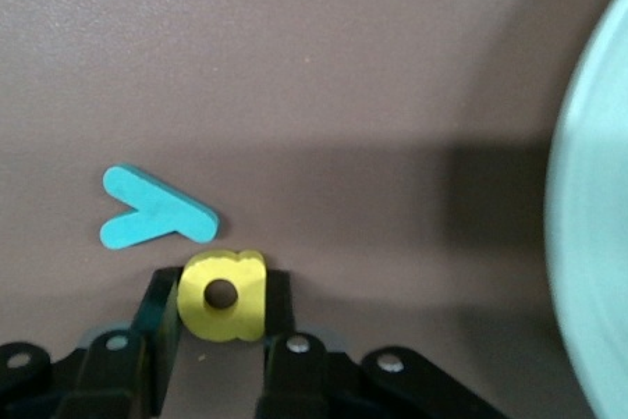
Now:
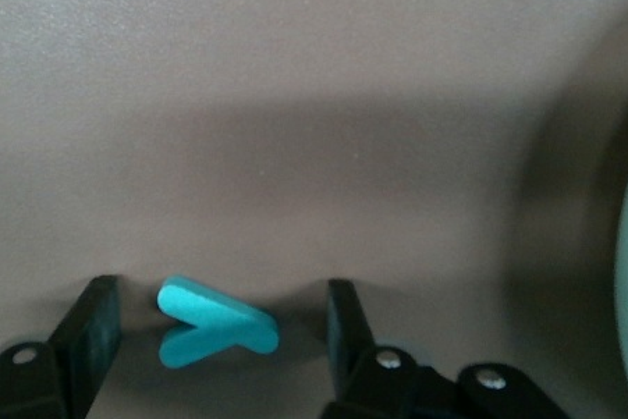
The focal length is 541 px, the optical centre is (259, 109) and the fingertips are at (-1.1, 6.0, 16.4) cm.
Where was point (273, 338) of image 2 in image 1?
[210, 230]
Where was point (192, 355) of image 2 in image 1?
[132, 238]
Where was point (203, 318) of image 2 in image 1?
[146, 202]
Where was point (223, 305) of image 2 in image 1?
[166, 192]
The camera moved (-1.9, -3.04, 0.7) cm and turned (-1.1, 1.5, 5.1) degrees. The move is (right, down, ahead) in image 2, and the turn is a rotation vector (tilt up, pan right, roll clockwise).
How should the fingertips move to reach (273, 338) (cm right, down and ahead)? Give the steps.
Match in image 1: (210, 230)
Lens distortion: small
With the camera's turn undone = (210, 230) rotated by (1.1, -1.5, -5.1) degrees = (206, 224)
Shift in y = 224 - 338 = -114 px
Pixels from centre = 224 - 109 = 115 px
Depth = (focal length · move down - pixels from centre · move ahead) / shift = (541 · (-3.04) - 115 · 0.7) / (-114) = (-1644.64 - 80.5) / (-114) = -1725.14 / (-114) = 15.1 cm
Right of the camera = (x - centre x) · depth / focal length = (273 - 259) · 15.1 / 541 = 0.4 cm
Down from the camera = (y - centre y) · depth / focal length = (338 - 109) · 15.1 / 541 = 6.4 cm
From the fingertips = (right, down, depth) - fingertips = (0.4, 6.4, 15.1) - (-1.1, 6.0, 16.4) = (1.5, 0.4, -1.3) cm
Is that point where the fingertips would close? yes
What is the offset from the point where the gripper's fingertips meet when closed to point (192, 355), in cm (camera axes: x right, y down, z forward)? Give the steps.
Match in image 1: (132, 238)
Lens distortion: small
With the camera's turn undone = (132, 238) rotated by (1.1, -1.5, -5.1) degrees = (129, 239)
Shift in y = 239 - 355 = -116 px
Pixels from centre = 239 - 109 = 130 px
Depth = (focal length · move down - pixels from centre · move ahead) / shift = (541 · (-3.04) - 130 · 0.7) / (-116) = (-1644.64 - 91) / (-116) = -1735.64 / (-116) = 15.0 cm
Right of the camera = (x - centre x) · depth / focal length = (192 - 259) · 15.0 / 541 = -1.9 cm
Down from the camera = (y - centre y) · depth / focal length = (355 - 109) · 15.0 / 541 = 6.8 cm
From the fingertips = (right, down, depth) - fingertips = (-1.9, 6.8, 15.0) - (-1.1, 6.0, 16.4) = (-0.8, 0.8, -1.4) cm
Is that point where the fingertips would close? yes
